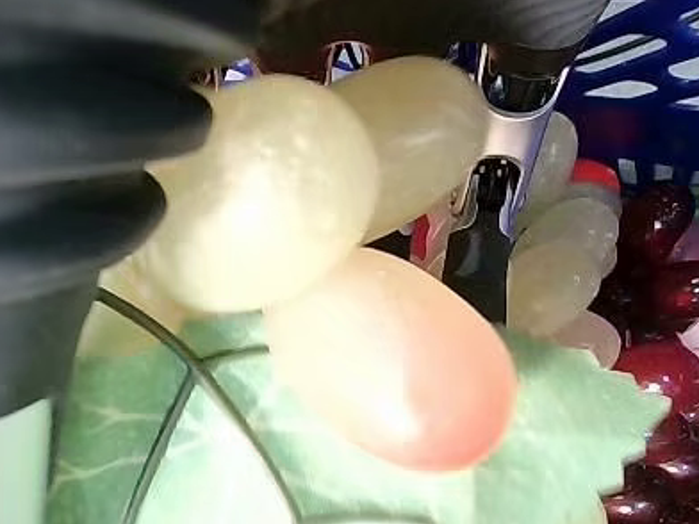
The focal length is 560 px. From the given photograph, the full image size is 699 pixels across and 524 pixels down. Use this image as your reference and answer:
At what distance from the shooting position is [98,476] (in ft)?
0.270

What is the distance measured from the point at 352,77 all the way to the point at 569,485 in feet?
0.247

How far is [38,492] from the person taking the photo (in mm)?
66

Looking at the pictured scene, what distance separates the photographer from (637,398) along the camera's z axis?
11.1 centimetres

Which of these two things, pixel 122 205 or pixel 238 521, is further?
pixel 238 521

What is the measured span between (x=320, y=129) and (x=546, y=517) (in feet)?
0.239

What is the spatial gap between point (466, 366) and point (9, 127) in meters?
0.059

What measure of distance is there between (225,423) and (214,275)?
2.8cm

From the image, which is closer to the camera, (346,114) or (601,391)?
(346,114)

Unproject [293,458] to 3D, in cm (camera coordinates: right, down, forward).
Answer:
(-0.9, 3.1, 8.5)

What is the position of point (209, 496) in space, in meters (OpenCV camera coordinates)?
(-0.022, 0.037, 0.084)

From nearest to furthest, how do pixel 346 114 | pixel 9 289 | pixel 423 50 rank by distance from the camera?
pixel 9 289
pixel 346 114
pixel 423 50

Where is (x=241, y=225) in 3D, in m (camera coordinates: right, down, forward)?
(-0.013, -0.004, 0.068)

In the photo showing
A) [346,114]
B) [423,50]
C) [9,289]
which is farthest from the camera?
[423,50]

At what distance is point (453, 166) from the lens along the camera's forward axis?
90 millimetres

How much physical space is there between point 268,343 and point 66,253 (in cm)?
3.7

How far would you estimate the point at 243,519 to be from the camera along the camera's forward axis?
0.083m

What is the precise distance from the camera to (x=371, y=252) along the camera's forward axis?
0.083 meters

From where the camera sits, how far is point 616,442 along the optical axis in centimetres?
10.0

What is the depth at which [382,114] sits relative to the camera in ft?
0.268

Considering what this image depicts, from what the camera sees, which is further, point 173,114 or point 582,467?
point 582,467

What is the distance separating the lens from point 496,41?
3.60 inches

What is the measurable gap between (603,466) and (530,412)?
0.69 inches
